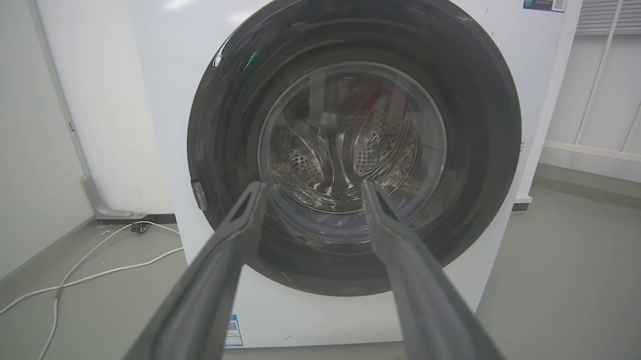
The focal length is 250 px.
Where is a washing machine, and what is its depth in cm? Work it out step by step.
Location: (319, 95)
Endpoints: (168, 173), (519, 173)
Size in the image = 519 - 168 = 351 px
Actual size: about 55.2 cm
Depth = focal length * actual size / size in the image = 250 * 55.2 / 351 = 39.3 cm
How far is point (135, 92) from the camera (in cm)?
91.0
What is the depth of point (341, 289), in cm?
45.3
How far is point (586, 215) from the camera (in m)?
1.10
